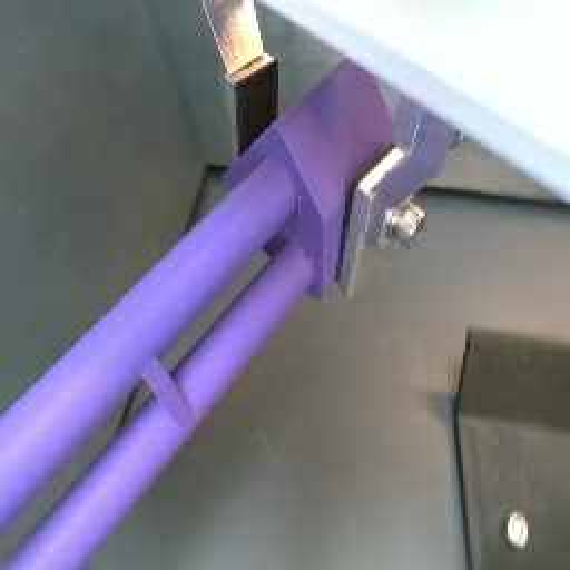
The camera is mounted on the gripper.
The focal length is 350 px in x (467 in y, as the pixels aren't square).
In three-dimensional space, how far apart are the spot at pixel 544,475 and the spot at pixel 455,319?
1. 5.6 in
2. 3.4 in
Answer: 2.
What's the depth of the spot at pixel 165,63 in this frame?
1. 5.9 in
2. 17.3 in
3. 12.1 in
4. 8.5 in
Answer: 3.
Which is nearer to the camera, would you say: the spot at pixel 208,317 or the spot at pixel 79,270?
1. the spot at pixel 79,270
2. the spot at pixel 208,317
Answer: 1.
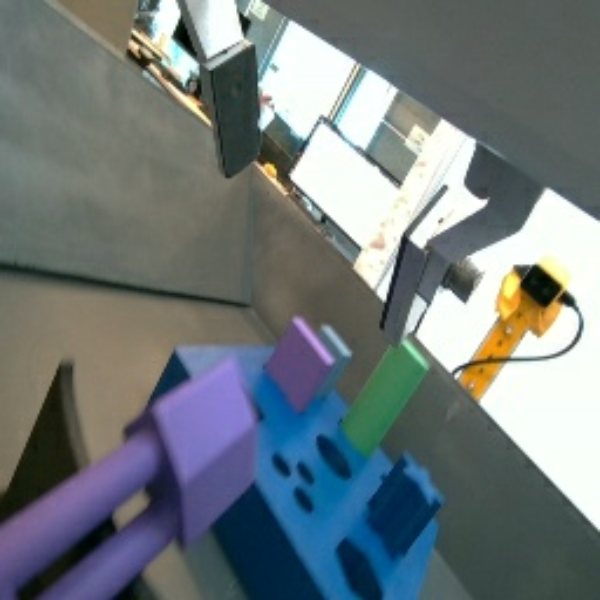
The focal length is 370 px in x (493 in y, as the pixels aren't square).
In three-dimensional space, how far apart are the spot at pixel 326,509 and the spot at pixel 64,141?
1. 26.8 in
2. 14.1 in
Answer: 2.
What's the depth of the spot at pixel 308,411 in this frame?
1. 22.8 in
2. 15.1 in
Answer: 2.
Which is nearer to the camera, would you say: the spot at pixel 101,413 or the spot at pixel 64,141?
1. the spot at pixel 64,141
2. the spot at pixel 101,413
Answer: 2.
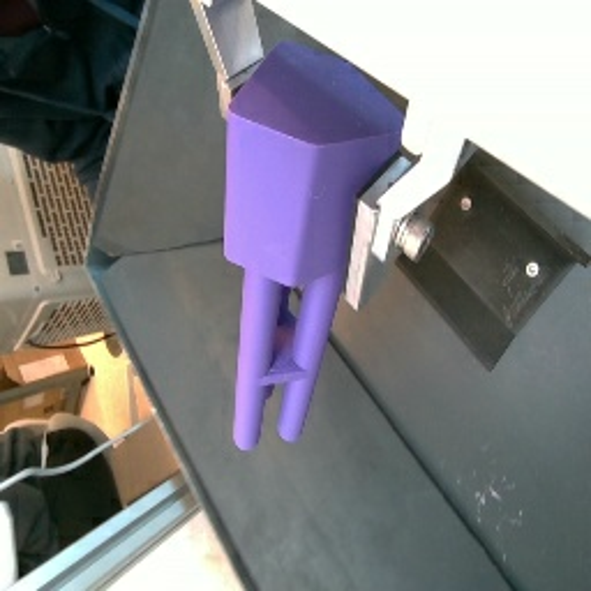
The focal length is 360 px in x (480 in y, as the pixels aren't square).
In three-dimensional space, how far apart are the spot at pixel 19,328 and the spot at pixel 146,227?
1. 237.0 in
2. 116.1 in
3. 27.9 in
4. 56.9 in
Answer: 3.
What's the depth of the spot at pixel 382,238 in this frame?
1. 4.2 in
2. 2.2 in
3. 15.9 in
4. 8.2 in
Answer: 1.
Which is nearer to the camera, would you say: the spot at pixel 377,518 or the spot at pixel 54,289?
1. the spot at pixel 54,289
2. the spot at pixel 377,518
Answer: 2.
